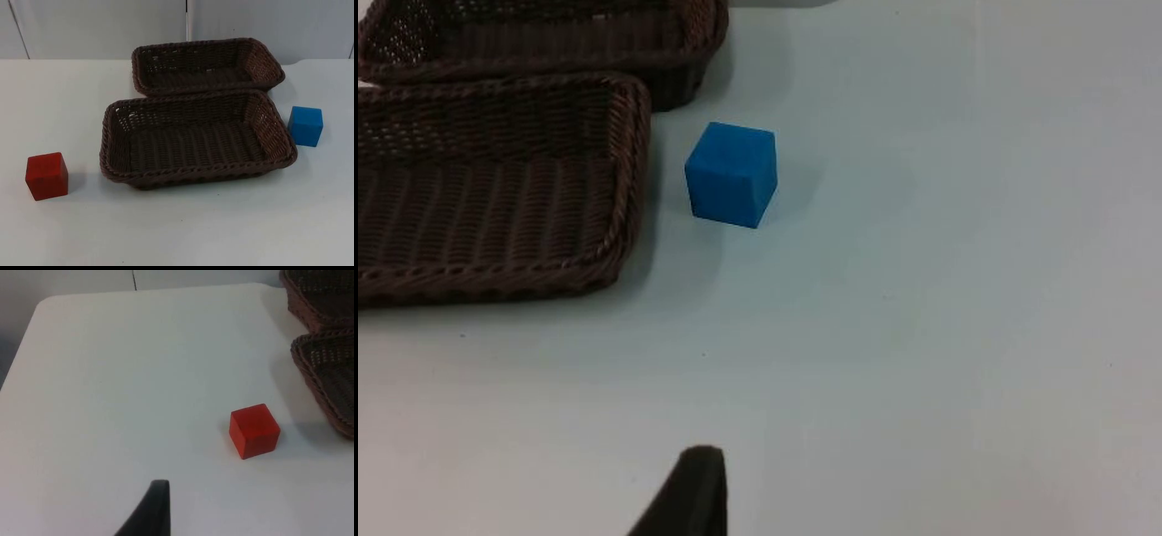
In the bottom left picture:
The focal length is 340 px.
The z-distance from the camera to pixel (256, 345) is 62 cm.
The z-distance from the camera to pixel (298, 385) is 55 cm.
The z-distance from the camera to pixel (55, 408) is 54 cm.
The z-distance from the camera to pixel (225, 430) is 50 cm.
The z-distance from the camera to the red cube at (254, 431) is 43 cm.
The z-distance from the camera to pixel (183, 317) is 68 cm.
